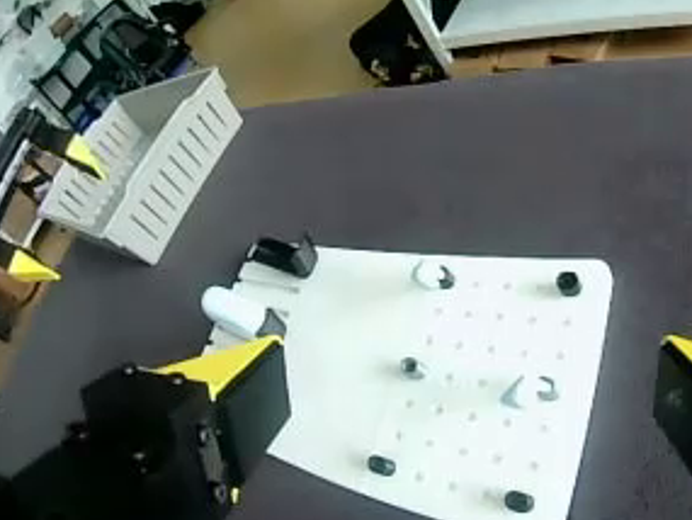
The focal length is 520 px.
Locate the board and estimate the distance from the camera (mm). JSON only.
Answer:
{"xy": [445, 426], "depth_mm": 270}

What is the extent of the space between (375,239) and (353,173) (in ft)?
0.28

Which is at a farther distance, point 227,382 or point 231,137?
point 231,137

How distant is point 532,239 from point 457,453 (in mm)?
140

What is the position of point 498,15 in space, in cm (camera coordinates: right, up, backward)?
(47.5, 79.3, -148.2)

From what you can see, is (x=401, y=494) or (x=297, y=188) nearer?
(x=401, y=494)

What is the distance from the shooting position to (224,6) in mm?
4042

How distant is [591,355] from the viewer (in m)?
0.24

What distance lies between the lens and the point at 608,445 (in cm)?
21.8

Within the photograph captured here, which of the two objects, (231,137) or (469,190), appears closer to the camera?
(469,190)

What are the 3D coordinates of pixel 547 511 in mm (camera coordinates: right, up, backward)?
(87, -126, -215)

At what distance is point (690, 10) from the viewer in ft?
3.37

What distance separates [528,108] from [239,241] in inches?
11.38

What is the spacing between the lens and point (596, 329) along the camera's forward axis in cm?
24.6

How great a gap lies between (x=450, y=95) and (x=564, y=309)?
0.790 ft

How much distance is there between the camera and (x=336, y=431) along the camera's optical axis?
1.014 feet

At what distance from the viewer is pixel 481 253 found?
1.059 ft

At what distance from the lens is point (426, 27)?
158.5cm
